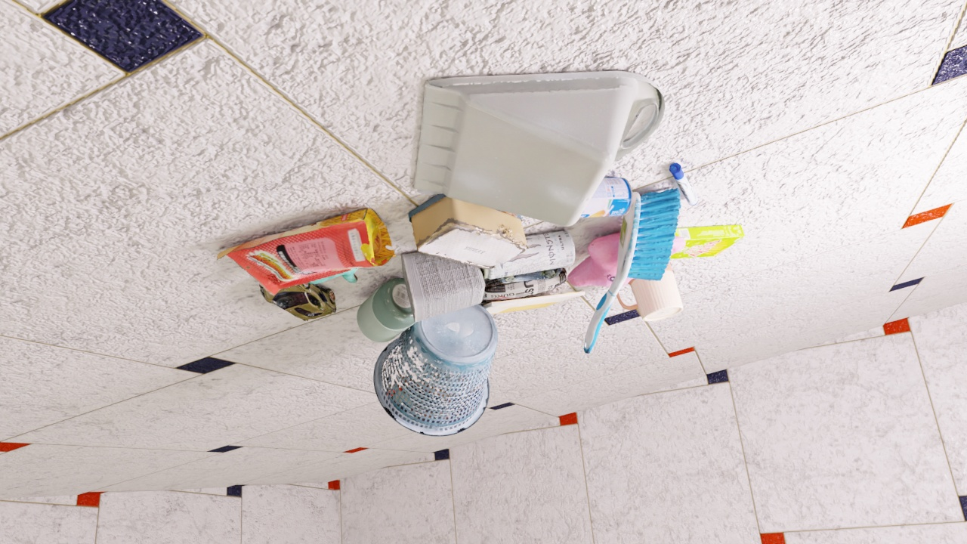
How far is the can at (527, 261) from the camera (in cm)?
108.3
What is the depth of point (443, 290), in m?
1.033
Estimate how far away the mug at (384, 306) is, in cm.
116.4
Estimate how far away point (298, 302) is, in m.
1.063
